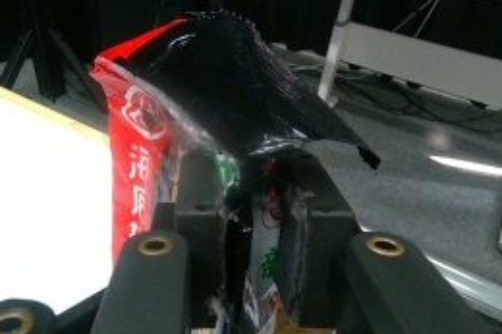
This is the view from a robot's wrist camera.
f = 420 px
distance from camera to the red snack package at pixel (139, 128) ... 14.6cm
